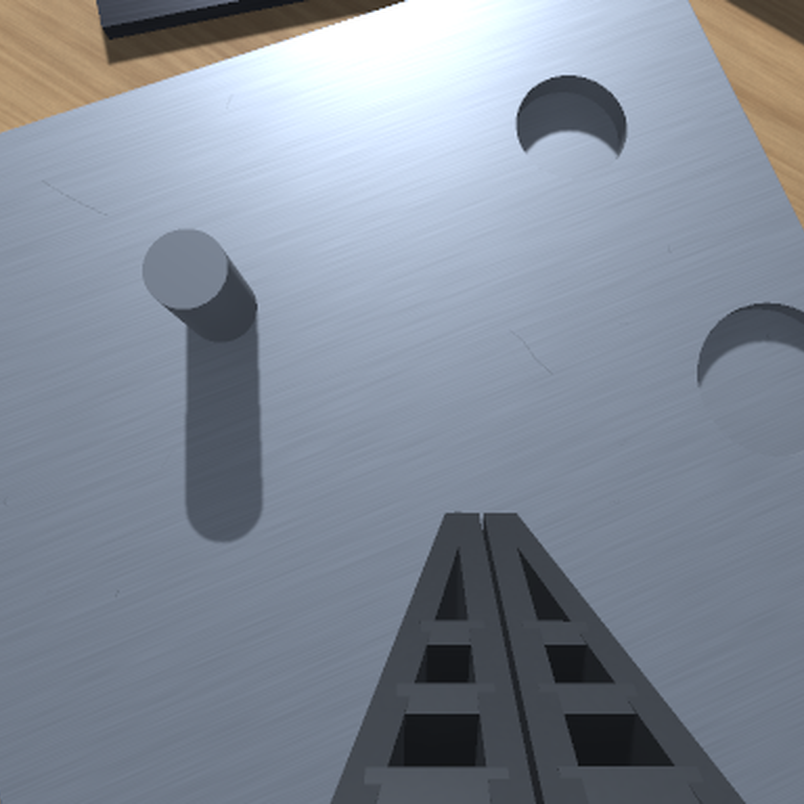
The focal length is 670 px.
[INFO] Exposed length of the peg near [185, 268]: 2.4 cm
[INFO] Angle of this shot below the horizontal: 81°
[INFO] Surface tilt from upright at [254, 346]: 90°
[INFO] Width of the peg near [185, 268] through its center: 1.5 cm
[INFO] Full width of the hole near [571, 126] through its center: 2.6 cm
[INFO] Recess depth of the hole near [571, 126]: 0.7 cm
